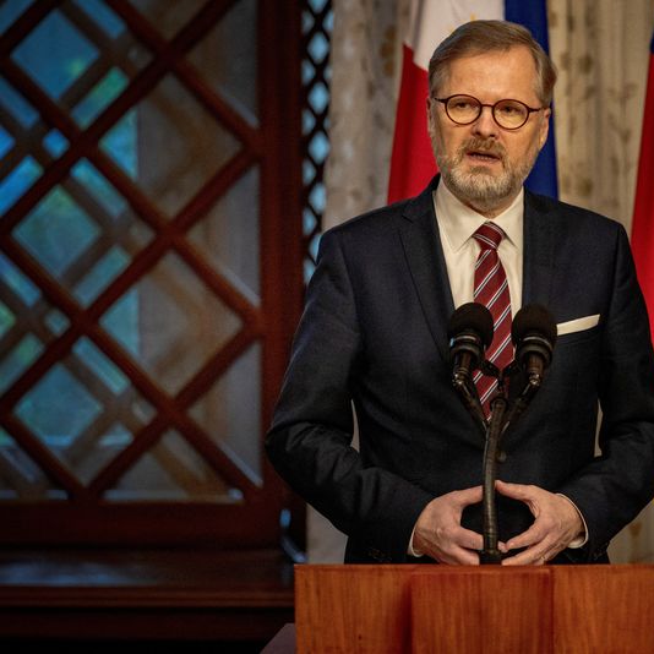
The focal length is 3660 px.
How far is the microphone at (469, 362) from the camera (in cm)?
392.0
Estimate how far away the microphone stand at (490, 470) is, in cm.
386.2
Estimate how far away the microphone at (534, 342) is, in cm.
393.5
